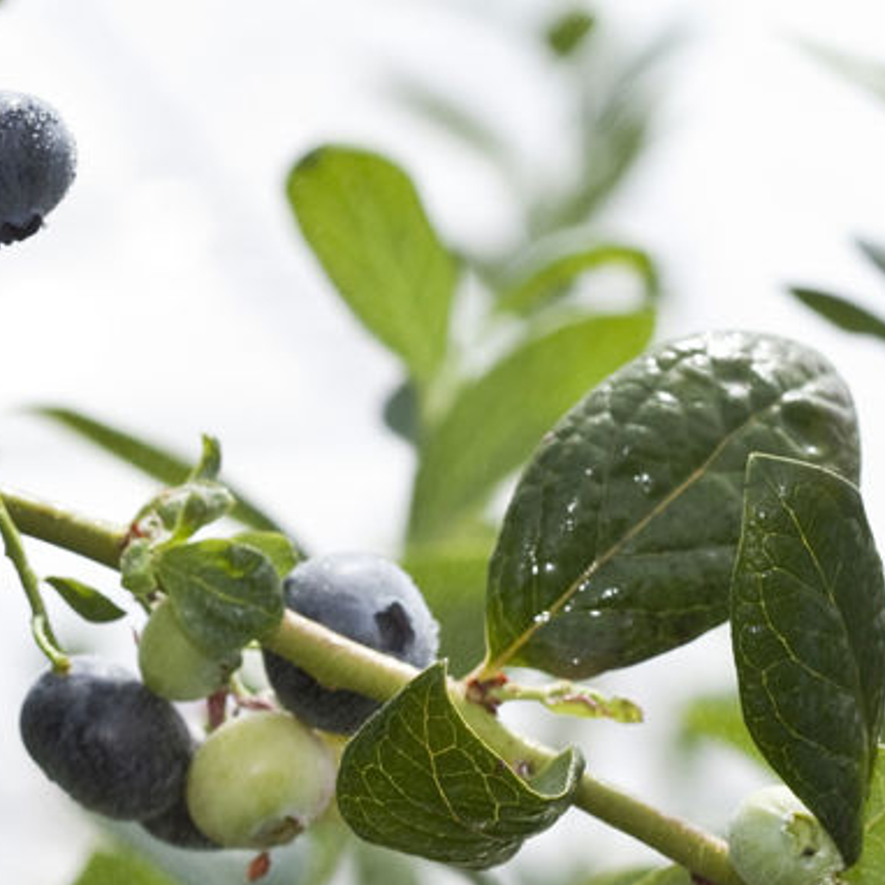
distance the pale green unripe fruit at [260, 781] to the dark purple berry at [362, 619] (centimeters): 1.8
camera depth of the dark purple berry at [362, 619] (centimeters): 39.3
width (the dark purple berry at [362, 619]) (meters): 0.015
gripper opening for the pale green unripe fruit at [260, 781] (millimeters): 12
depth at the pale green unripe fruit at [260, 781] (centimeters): 39.7
